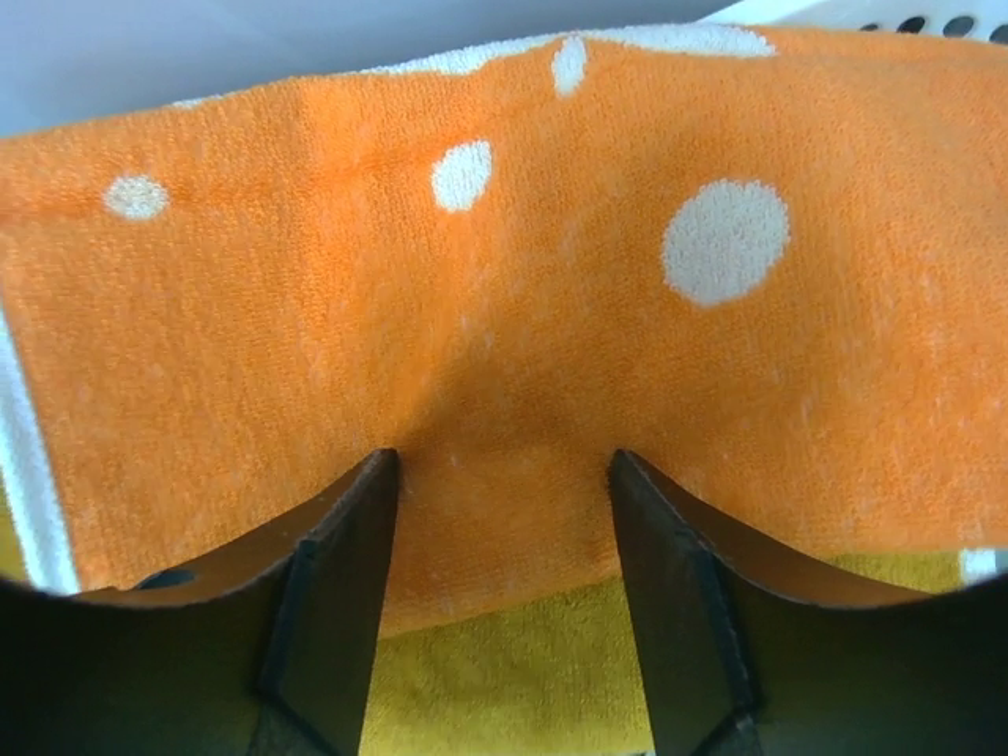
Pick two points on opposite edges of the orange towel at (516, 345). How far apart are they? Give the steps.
Actual span: about 13.1 cm
Endpoints: (473, 50), (553, 591)
Span in the image = sqrt((553 - 473)^2 + (591 - 50)^2) = 547 px
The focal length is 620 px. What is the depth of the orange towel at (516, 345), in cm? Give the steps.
Depth = focal length * actual span / span in the image = 620 * 13.1 / 547 = 14.8 cm
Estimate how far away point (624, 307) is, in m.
0.144
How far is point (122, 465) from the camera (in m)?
0.142
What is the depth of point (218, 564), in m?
0.080
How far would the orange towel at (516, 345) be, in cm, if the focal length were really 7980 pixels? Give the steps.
Depth = focal length * actual span / span in the image = 7980 * 13.1 / 547 = 191.1 cm
